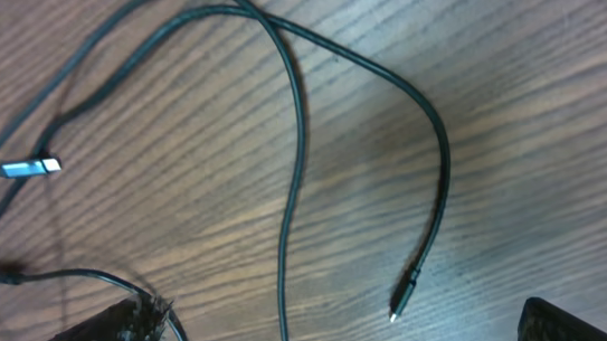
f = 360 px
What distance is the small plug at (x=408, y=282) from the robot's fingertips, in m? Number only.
0.121

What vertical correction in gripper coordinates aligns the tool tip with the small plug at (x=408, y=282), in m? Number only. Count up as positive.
-0.068

